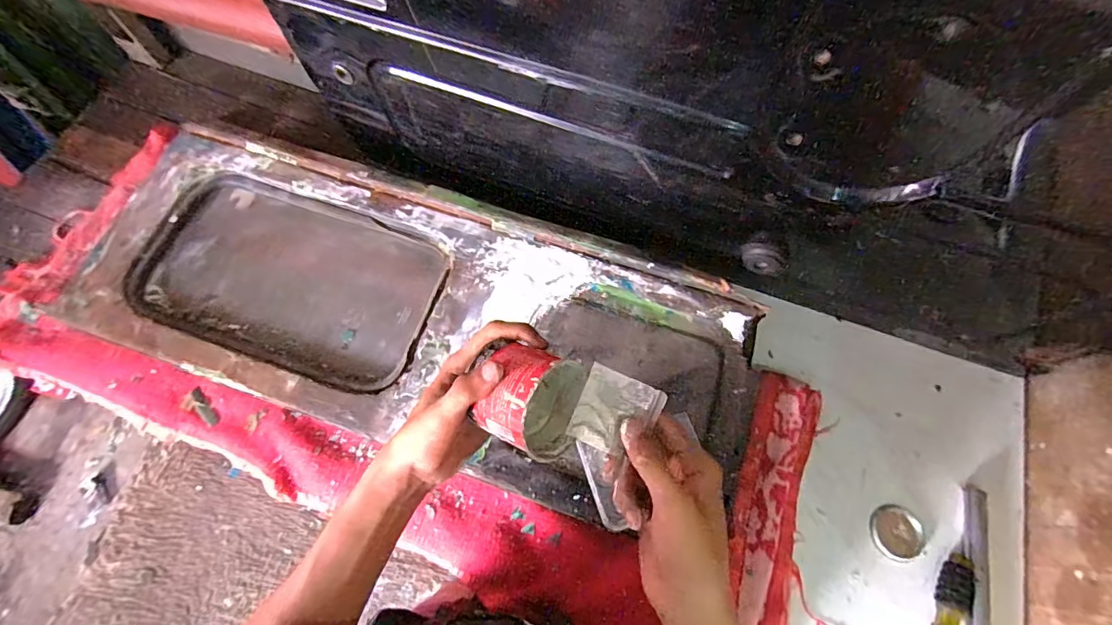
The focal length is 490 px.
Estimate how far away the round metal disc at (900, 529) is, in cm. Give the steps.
Edge pixels: (897, 504), (897, 561)
True size: about 7.9 cm
Size in the image = 561 - 504 = 57 px
Distance = focal length * true size / size in the image = 490 * 7.9 / 57 = 67.9 cm
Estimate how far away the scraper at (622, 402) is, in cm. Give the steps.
Edge pixels: (585, 383), (658, 416)
True size: about 5.5 cm
Size in the image = sqrt((658 - 585)^2 + (416 - 383)^2) = 80 px
Distance = focal length * true size / size in the image = 490 * 5.5 / 80 = 33.7 cm
